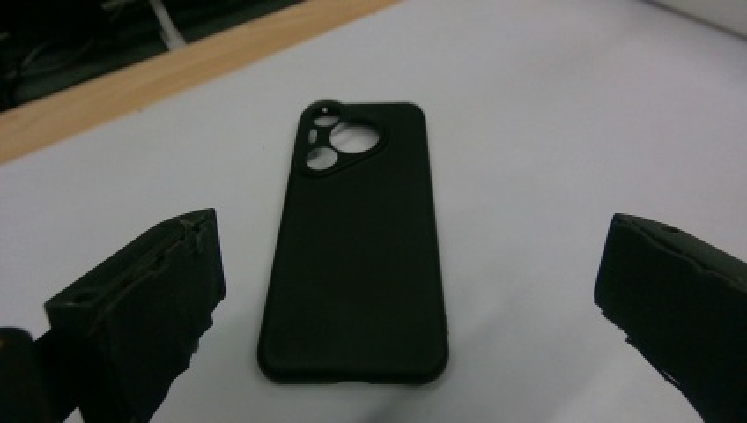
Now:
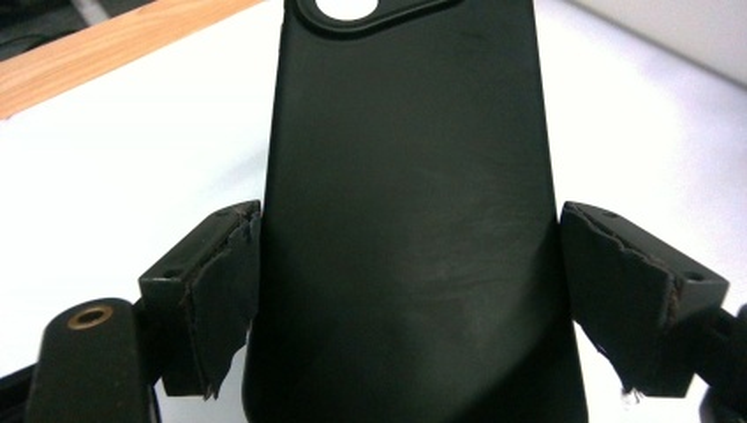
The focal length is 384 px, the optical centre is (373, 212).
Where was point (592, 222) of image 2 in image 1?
on the gripper
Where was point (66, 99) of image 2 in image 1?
[190, 95]
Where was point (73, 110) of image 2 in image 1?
[197, 104]
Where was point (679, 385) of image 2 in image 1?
on the gripper
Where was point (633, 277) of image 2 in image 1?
on the gripper
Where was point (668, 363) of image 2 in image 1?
on the gripper
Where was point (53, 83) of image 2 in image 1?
[174, 84]
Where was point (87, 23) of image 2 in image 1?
[170, 55]
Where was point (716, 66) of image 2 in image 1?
out of view
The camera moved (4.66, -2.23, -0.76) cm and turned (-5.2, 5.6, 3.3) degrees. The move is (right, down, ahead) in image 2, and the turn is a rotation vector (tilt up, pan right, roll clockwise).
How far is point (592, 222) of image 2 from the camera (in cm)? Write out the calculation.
In image 1: it moves with the camera, so can't triangulate
Depth ~ 8.6 cm
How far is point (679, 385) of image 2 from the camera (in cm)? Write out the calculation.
In image 1: it moves with the camera, so can't triangulate
Depth ~ 6.9 cm
